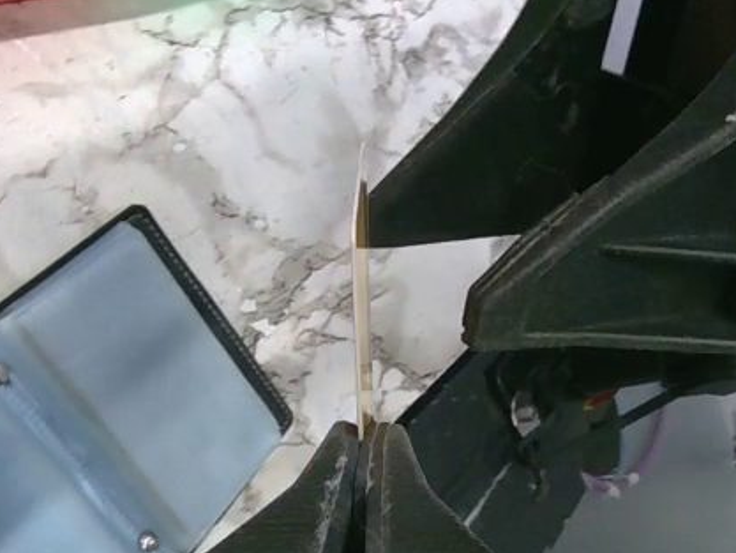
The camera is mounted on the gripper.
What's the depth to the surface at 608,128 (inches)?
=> 9.2 in
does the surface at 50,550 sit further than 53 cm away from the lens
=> No
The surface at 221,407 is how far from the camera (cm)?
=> 27.1 cm
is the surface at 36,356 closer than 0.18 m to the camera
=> No
